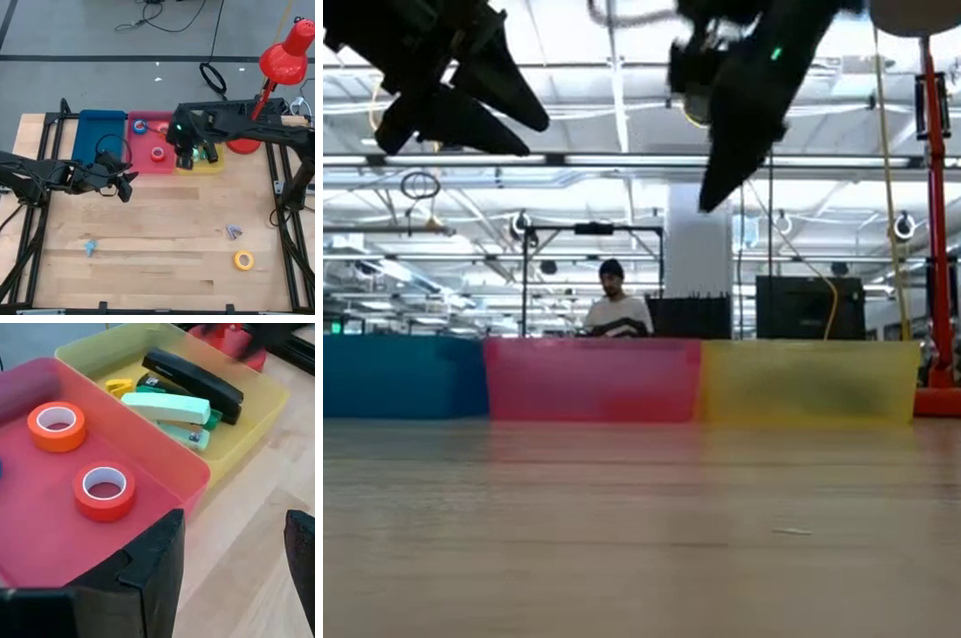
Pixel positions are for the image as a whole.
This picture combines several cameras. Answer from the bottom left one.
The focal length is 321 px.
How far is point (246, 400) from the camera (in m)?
0.466
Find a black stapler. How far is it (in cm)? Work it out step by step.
Pixel: (191, 378)
Edge pixels: (149, 351), (240, 411)
Apparent size = √((240 - 149)² + (411 - 351)²) = 109 px
Actual size ≈ 15.1 cm
Depth = focal length × actual size / apparent size = 321 × 15.1 / 109 = 44.5 cm
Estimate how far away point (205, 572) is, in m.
0.312
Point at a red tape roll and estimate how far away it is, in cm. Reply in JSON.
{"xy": [105, 493], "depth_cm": 34.6}
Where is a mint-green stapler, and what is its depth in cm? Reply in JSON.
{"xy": [165, 408], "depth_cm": 38.1}
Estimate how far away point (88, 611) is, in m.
0.039
